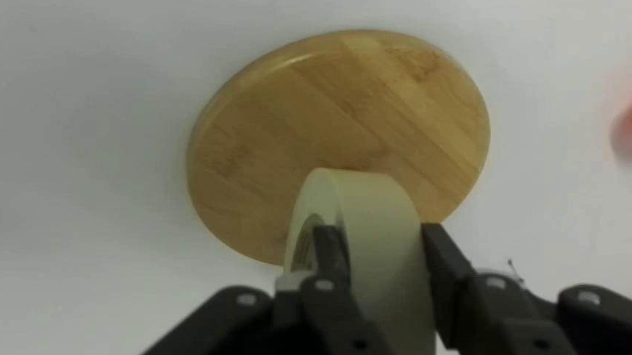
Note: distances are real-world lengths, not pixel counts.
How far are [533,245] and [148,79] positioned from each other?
0.294 metres

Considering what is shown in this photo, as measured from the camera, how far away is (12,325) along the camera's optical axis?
35.5 cm

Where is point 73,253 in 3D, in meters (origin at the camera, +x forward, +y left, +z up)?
(0.315, 0.147, -0.046)

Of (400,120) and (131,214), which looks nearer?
(400,120)

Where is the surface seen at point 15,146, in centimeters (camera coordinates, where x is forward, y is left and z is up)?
(25.3, 14.6, 1.5)

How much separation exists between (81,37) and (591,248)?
1.227 feet

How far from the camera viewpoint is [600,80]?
0.296 meters

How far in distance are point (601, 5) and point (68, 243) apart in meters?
0.305

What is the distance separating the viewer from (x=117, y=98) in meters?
0.245

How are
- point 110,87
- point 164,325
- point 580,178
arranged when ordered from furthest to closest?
point 164,325, point 580,178, point 110,87

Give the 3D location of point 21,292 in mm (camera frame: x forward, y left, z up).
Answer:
(331, 189, -74)

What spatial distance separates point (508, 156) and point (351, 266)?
0.654 ft

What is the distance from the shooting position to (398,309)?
0.156 metres

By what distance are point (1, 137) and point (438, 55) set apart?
0.206 meters

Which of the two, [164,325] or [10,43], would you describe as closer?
[10,43]

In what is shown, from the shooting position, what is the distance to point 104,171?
27.5 centimetres

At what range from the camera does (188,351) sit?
0.100m

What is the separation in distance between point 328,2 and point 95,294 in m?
0.244

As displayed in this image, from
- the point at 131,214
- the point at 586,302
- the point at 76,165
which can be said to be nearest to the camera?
the point at 586,302

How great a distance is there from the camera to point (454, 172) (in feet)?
0.942

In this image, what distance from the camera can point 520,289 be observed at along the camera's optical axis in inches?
5.07

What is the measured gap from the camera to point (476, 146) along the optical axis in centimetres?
27.9

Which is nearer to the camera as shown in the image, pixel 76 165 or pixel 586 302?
pixel 586 302
